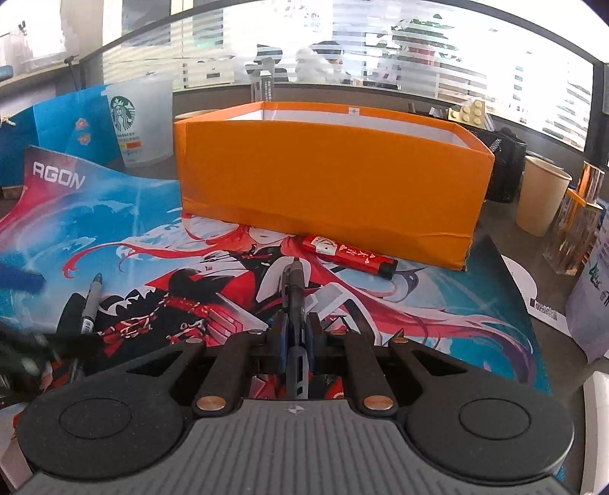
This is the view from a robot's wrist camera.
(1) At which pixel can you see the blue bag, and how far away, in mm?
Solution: <68, 126>, 396 mm
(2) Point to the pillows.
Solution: I'd need a view that shows the pillows, and this one doesn't.
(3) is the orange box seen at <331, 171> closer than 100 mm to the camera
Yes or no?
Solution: No
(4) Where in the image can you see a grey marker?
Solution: <91, 305>
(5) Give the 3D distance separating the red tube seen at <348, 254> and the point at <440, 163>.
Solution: Estimated: 98 mm.
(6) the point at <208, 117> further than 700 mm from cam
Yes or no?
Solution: No
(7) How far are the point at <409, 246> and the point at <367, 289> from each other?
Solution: Just about 54 mm.
